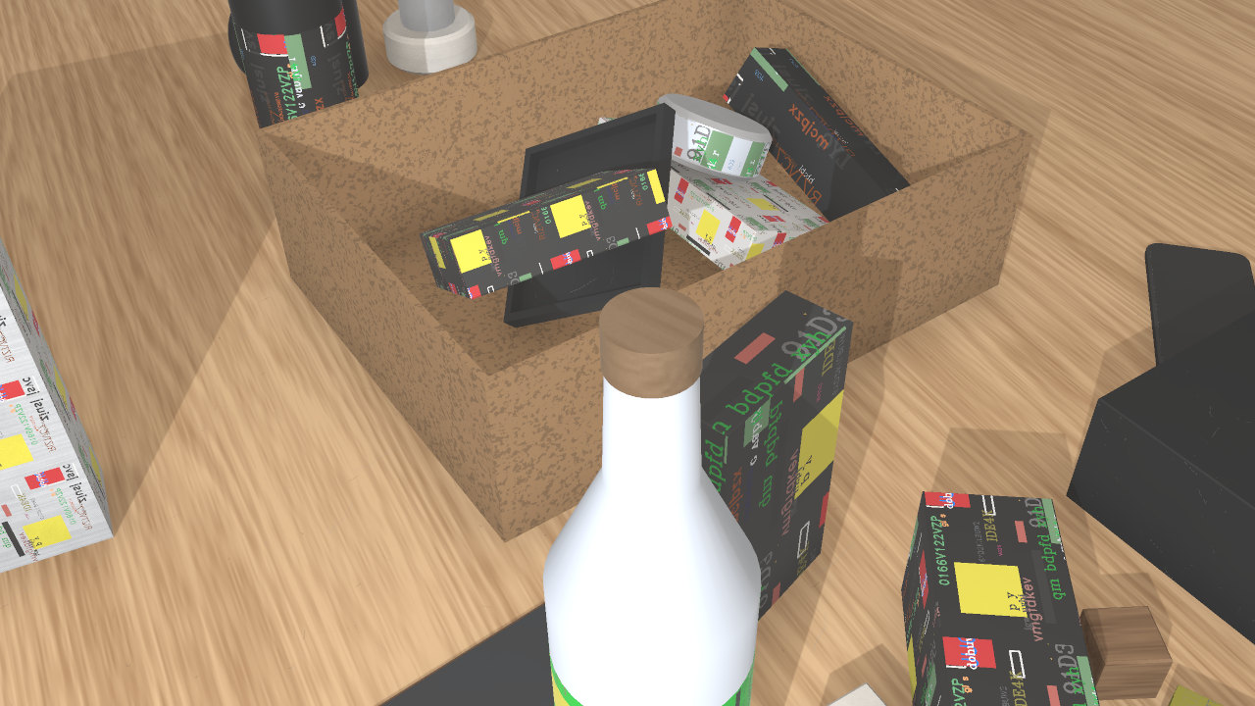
At what distance from the camera does the spot at pixel (1177, 72) appear? [cm] Answer: 106.7 centimeters
Range to the can at (717, 138)? [cm] Answer: 80.6 centimeters
Tell me how far into the scene the spot at pixel (880, 409) sits, measured from the camera. [cm] Answer: 74.7 centimeters
In this picture, how far from the camera is the spot at pixel (37, 413)? [cm] Answer: 60.8 centimeters
The box at (545, 231) vs the bottle at (652, 534): is the first one nearer the camera? Answer: No
How far back from the lens is the spot at pixel (199, 579)? [cm] Answer: 65.4 centimeters
Range to the spot at pixel (549, 477)? [cm] Answer: 66.2 centimeters
How far does the spot at pixel (81, 559) lie from the point of view of this shot? [cm] Answer: 66.6 centimeters
